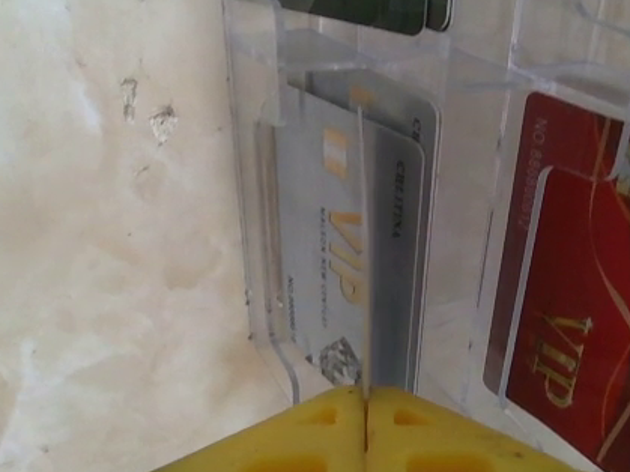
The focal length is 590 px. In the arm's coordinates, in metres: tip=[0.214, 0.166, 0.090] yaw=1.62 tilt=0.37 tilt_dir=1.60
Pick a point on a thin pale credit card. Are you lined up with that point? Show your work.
Thin pale credit card: at (328, 173)
Going straight down, the gripper lands at: (255, 197)
Gap right in the image: about 0.013 m
Gap up in the image: about 0.016 m
Image right, in the arm's axes = (cos(yaw), sin(yaw)) = (cos(1.62), sin(1.62)) = (-0.049, 0.999)
Image up, in the arm's axes = (-sin(yaw), cos(yaw)) = (-0.999, -0.049)
Move = gap right * image right + gap up * image up = 0.013 * (-0.049, 0.999) + 0.016 * (-0.999, -0.049) = (-0.017, 0.012) m
Goal = tip + move = (0.214, 0.166) + (-0.017, 0.012) = (0.197, 0.178) m
Distance to move = sqrt((-0.017)^2 + 0.012^2) = 0.021 m
Lined up (within 0.02 m)? 0.021 >= 0.02, so no
